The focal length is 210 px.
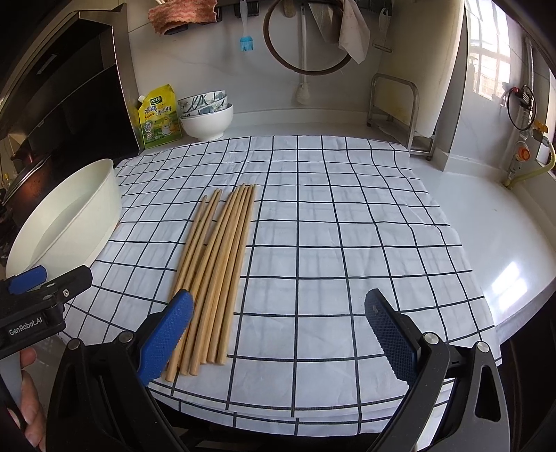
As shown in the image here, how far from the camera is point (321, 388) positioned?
12.5 centimetres

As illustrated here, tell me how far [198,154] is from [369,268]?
38.0 cm

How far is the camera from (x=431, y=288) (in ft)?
0.571

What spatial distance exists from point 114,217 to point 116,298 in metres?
0.135

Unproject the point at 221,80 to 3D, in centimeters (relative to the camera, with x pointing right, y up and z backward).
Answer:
(-15.2, 41.5, -43.9)

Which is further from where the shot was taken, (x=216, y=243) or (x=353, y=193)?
(x=353, y=193)

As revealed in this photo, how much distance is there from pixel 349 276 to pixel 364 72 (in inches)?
21.89

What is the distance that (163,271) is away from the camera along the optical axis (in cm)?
20.6

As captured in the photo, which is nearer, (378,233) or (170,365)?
(170,365)

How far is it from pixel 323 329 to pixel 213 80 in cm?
60.1

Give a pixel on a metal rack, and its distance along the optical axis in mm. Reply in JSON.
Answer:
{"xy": [414, 110], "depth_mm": 300}

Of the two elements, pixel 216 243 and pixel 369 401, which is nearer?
pixel 369 401

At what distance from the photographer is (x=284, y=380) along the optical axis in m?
0.131

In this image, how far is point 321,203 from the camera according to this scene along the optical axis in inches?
10.75

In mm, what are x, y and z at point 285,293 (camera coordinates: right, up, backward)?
(6, -50, -186)

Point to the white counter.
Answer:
(493, 229)

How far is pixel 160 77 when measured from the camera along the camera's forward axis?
398 mm

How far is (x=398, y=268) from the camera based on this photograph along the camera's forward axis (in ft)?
0.640

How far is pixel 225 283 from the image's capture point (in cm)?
19.1
